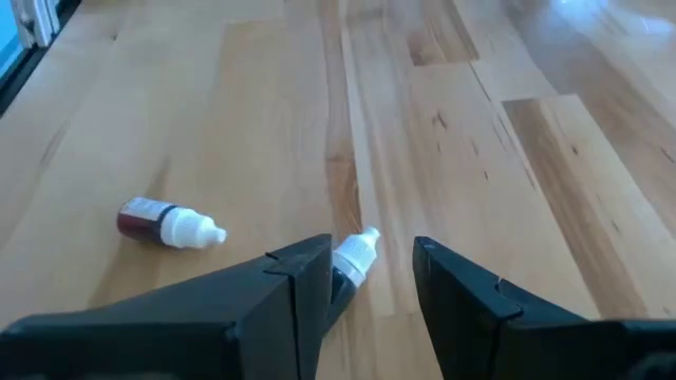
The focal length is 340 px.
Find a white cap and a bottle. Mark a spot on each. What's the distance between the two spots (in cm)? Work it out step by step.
White cap: at (355, 254), depth ≈ 13.7 cm
Bottle: at (158, 222), depth ≈ 15.0 cm
Gap in the image plane ≈ 8.7 cm
Depth gap = 15.0 − 13.7 = 1.3 cm
Total distance = √(gap in the image plane² + depth gap²) = √(8.7² + 1.3²) = 8.8 cm
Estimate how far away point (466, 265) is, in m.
0.082
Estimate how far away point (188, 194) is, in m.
0.178
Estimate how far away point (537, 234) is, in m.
0.153
